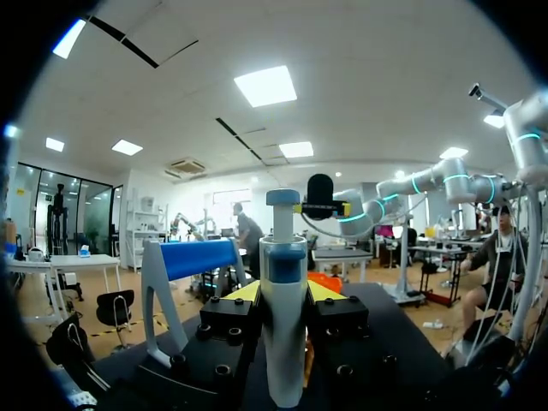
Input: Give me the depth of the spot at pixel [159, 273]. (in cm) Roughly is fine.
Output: Approximately 23 cm.
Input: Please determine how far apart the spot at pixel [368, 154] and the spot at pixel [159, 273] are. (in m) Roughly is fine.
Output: About 4.14 m, straight-line.
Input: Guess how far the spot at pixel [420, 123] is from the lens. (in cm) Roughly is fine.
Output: It's roughly 203 cm from the lens.
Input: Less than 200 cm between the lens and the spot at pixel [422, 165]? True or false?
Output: False
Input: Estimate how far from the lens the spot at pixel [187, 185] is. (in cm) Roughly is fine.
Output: Looks like 524 cm.
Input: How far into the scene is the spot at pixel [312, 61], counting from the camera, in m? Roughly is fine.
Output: It's 1.30 m away.
